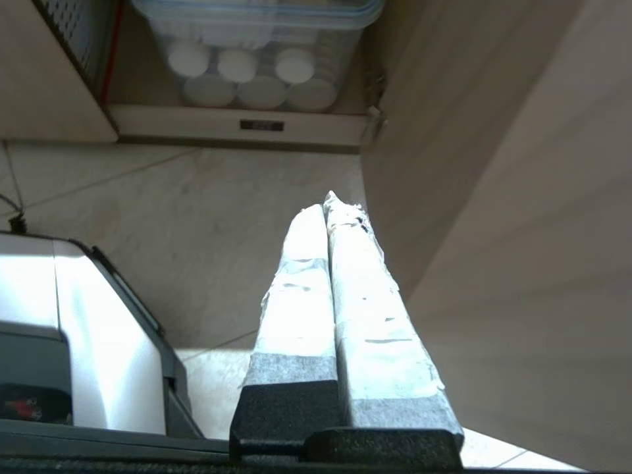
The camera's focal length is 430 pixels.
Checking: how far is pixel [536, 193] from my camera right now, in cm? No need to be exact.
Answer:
30 cm
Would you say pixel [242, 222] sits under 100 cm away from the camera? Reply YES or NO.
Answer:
YES
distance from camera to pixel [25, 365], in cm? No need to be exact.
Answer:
40 cm
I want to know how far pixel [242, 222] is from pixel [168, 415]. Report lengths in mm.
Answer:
362 mm
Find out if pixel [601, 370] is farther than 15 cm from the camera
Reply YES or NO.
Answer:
YES
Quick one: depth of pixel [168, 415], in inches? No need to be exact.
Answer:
17 in
